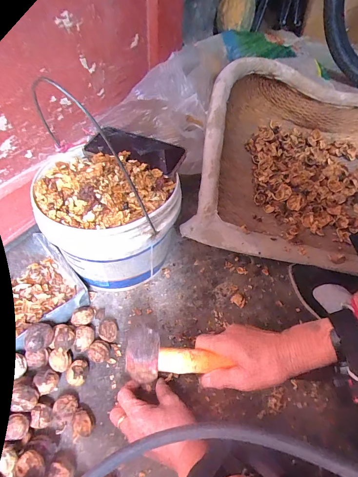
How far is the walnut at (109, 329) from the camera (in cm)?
43.8
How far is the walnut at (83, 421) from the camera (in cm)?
36.2
